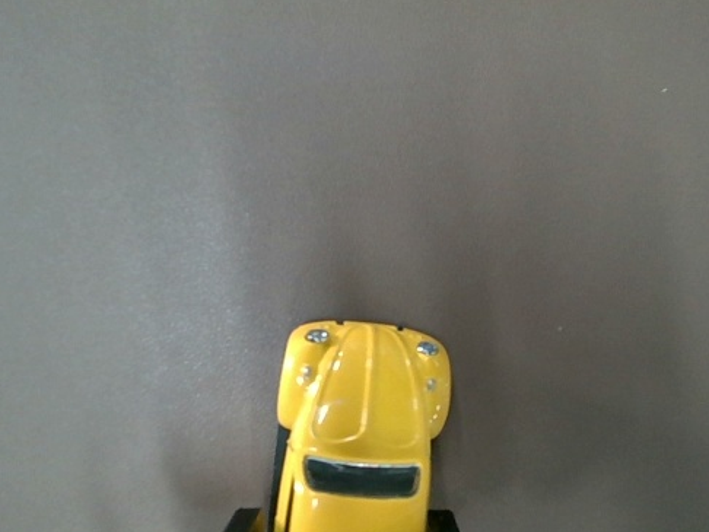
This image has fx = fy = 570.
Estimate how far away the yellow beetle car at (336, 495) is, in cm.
15.4
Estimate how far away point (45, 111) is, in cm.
16.8
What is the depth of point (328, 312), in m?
0.175
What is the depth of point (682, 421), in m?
0.183
